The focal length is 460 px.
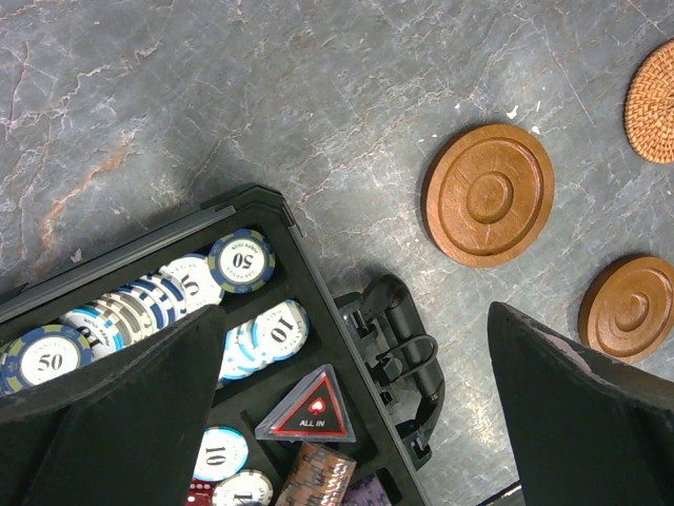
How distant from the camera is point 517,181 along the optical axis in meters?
0.34

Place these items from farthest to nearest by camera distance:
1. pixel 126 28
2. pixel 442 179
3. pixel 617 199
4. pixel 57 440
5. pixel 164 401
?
pixel 617 199 → pixel 442 179 → pixel 126 28 → pixel 164 401 → pixel 57 440

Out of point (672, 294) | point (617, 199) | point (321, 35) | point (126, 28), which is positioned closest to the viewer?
point (126, 28)

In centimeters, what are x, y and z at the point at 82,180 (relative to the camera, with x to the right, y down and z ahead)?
(-15.2, -4.3, 28.0)

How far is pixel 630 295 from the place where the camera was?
15.93 inches

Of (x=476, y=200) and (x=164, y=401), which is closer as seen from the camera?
(x=164, y=401)

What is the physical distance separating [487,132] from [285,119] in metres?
0.14

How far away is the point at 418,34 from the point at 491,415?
0.33m

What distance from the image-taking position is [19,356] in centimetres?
24.2

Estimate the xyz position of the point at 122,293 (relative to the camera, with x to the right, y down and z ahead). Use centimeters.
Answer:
(-12.0, 2.3, 26.0)

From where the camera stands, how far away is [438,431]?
15.98 inches

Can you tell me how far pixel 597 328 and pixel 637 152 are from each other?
0.16 metres

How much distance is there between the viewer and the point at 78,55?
0.26 metres

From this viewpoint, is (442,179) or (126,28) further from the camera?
(442,179)

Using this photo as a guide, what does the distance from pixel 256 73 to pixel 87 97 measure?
98 millimetres

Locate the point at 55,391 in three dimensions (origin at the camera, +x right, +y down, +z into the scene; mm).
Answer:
(-50, 25, 83)

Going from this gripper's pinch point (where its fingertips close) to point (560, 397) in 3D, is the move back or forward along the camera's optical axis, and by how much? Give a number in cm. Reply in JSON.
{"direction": "back", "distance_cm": 5.7}

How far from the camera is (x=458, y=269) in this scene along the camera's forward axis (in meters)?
0.36

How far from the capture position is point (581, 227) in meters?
0.38

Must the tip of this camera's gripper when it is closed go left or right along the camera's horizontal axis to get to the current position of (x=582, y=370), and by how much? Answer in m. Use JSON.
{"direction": "right", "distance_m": 0.042}

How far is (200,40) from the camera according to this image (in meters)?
0.27

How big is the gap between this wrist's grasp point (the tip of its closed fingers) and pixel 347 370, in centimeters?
16.5

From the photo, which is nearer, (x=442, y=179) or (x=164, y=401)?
(x=164, y=401)

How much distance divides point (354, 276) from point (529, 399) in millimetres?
235

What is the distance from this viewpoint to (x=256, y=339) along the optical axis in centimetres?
28.6

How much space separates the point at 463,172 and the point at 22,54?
279 mm

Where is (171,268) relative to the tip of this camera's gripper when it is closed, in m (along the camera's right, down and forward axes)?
(-0.102, -0.010, 0.121)
